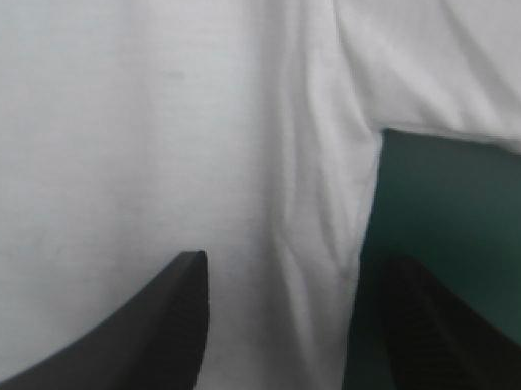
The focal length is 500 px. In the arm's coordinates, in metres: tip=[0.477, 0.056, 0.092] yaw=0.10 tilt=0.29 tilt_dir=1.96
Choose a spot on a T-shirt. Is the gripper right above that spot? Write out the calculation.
T-shirt: pixel (178, 95)
Going straight down, the gripper lands at: (298, 277)
Gap right in the image ≈ -0.032 m
Gap up in the image ≈ 0.047 m
Image right, in the arm's axes = (cos(yaw), sin(yaw)) = (cos(0.10), sin(0.10)) = (0.995, 0.100)
Image up, in the arm's axes = (-sin(yaw), cos(yaw)) = (-0.100, 0.995)
Move = gap right × image right + gap up × image up = -0.032 × (0.995, 0.100) + 0.047 × (-0.100, 0.995) = (-0.037, 0.044) m
Goal = tip + move = (0.477, 0.056) + (-0.037, 0.044) = (0.440, 0.100) m
Distance to move = √((-0.037)² + 0.044²) = 0.057 m
Lined up (within 0.02 m)? 0.057 ≥ 0.02, so no
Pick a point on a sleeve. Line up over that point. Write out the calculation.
Sleeve: pixel (477, 40)
Going straight down, the gripper lands at: (298, 277)
Gap right in the image ≈ 0.042 m
Gap up in the image ≈ 0.061 m
Image right, in the arm's axes = (cos(yaw), sin(yaw)) = (cos(0.10), sin(0.10)) = (0.995, 0.100)
Image up, in the arm's axes = (-sin(yaw), cos(yaw)) = (-0.100, 0.995)
Move = gap right × image right + gap up × image up = 0.042 × (0.995, 0.100) + 0.061 × (-0.100, 0.995) = (0.036, 0.065) m
Goal = tip + move = (0.477, 0.056) + (0.036, 0.065) = (0.513, 0.121) m
Distance to move = √(0.036² + 0.065²) = 0.074 m
Lined up before moving (within 0.02 m)? 0.074 ≥ 0.02, so no
